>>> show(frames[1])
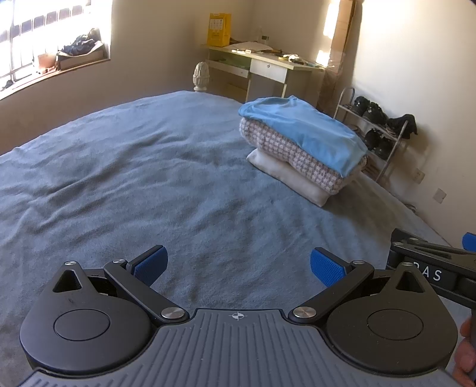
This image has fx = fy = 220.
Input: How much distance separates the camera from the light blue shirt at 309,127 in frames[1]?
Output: 0.404 m
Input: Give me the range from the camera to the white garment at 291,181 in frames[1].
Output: 0.449 m
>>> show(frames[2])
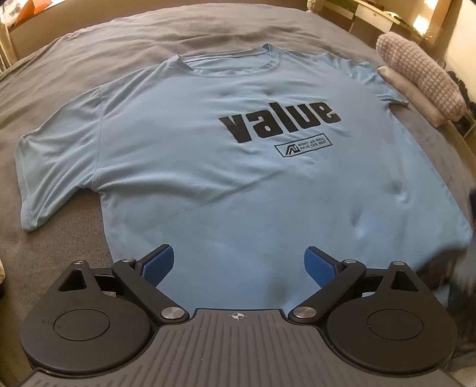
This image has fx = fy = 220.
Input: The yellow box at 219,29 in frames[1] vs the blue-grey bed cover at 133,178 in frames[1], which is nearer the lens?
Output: the blue-grey bed cover
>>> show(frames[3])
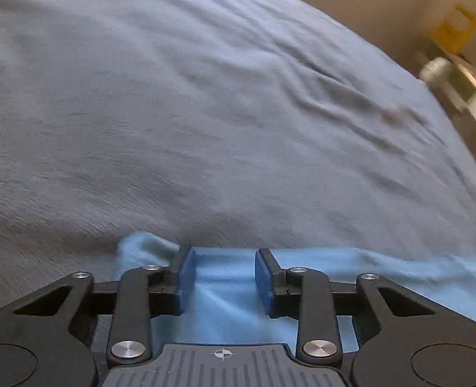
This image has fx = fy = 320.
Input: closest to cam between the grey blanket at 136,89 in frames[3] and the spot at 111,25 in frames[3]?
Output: the grey blanket at 136,89 in frames[3]
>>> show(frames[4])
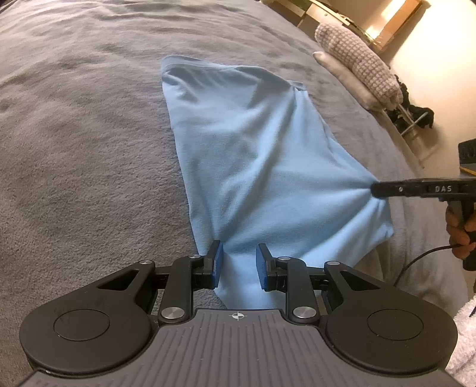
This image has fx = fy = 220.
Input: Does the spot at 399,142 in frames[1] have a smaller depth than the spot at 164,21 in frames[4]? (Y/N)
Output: N
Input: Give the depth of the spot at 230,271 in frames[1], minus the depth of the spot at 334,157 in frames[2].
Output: 0.062 m
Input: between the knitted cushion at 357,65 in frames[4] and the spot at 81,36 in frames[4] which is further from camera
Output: the knitted cushion at 357,65 in frames[4]
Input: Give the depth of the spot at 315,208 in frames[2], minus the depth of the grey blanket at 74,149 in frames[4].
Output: 0.082 m
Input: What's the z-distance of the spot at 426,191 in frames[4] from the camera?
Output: 0.185 m
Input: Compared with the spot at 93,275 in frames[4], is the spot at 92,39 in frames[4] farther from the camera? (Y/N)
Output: Y
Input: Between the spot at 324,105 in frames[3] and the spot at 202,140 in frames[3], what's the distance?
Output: 0.200 m
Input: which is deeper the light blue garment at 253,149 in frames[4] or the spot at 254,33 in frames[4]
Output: the spot at 254,33 in frames[4]
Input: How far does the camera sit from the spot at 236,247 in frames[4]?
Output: 0.153 m
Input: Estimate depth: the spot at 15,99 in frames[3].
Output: 0.161 m
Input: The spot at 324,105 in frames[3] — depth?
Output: 0.363 m
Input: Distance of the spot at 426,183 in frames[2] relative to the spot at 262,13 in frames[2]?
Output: 0.729 m
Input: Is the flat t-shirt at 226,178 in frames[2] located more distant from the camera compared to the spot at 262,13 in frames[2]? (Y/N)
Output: N
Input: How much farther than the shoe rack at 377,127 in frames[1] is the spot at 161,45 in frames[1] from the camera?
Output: 0.194 m
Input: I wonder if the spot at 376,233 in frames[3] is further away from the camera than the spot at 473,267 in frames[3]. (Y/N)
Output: N
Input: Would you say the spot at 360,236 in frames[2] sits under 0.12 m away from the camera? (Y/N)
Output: N
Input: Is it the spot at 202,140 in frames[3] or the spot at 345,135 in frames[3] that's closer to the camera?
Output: the spot at 202,140 in frames[3]
